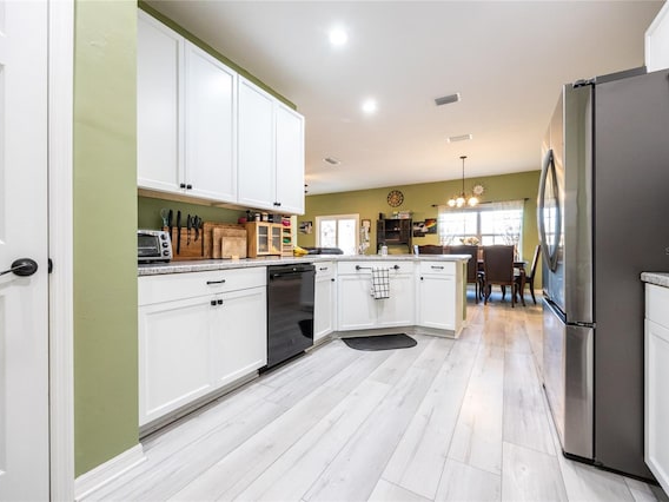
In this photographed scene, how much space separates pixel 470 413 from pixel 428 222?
6.25 m

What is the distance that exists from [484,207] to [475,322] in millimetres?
4001

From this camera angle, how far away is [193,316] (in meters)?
1.62

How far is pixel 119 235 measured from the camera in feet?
4.08

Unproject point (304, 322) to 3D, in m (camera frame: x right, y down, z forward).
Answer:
(-0.27, 0.63, 2.54)

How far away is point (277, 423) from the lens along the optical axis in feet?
5.24

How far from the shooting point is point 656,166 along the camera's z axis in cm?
122

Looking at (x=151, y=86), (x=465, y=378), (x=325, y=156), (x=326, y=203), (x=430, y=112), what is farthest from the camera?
(x=326, y=203)

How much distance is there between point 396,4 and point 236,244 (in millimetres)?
2107

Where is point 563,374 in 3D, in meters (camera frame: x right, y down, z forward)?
(1.10, 0.59, 1.41)

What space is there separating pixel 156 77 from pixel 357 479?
2.46 m

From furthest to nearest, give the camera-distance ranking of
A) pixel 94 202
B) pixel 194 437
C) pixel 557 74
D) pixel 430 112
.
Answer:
1. pixel 430 112
2. pixel 557 74
3. pixel 194 437
4. pixel 94 202

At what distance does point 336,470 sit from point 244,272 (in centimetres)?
124

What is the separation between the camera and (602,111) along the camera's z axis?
1295mm

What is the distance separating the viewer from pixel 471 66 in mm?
2621

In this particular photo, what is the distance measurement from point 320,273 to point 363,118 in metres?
2.16

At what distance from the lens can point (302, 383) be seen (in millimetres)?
2083

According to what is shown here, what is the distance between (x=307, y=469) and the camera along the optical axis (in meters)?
1.27

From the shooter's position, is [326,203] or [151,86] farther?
[326,203]

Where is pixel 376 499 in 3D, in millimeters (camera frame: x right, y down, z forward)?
(160, 958, 1123)

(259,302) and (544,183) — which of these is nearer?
(544,183)

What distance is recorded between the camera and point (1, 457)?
0.96 m

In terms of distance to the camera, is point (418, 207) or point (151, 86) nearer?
point (151, 86)
